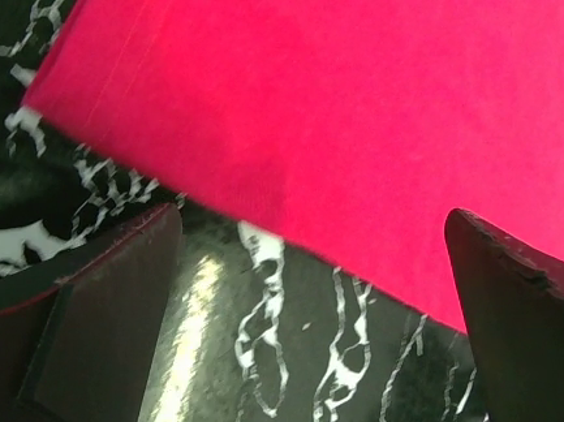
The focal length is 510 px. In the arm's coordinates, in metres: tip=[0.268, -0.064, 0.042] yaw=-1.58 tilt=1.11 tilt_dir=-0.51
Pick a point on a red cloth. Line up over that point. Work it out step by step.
Red cloth: at (348, 39)
Spot straight below the gripper: (238, 213)
Error right in the image ~ 0.052 m
Error up in the image ~ 0.070 m
Image right, in the arm's axes = (cos(yaw), sin(yaw)) = (cos(-1.58), sin(-1.58)) = (-0.009, -1.000)
Image up, in the arm's axes = (-sin(yaw), cos(yaw)) = (1.000, -0.009)
Move = error right * image right + error up * image up = 0.052 * (-0.009, -1.000) + 0.070 * (1.000, -0.009) = (0.070, -0.053) m
Target = tip + move = (0.268, -0.064) + (0.070, -0.053) = (0.338, -0.117) m
Distance to move = sqrt(0.070**2 + (-0.053)**2) = 0.088 m
Lined up already (within 0.02 m)? 0.088 >= 0.02, so no
